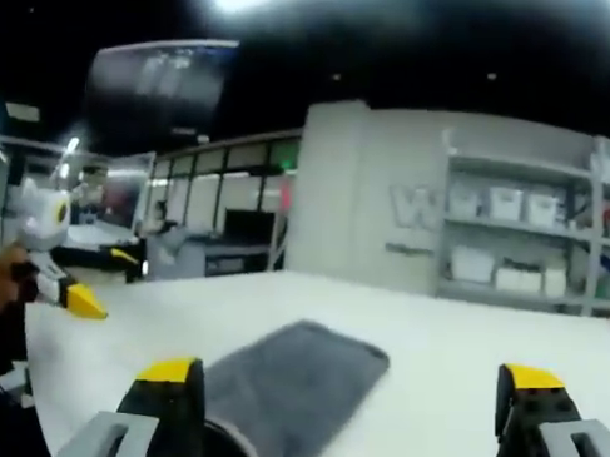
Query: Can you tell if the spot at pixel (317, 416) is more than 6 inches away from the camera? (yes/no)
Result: yes
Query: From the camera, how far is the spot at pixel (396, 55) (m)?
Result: I'd estimate 2.077 metres.
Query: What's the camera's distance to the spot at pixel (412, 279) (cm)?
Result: Its depth is about 259.7 centimetres.
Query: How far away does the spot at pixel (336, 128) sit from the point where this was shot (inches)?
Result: Looks like 118.0 inches.
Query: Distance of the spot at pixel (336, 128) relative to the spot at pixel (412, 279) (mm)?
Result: Just about 1947 millimetres.
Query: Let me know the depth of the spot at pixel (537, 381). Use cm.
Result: Looks like 5.5 centimetres.
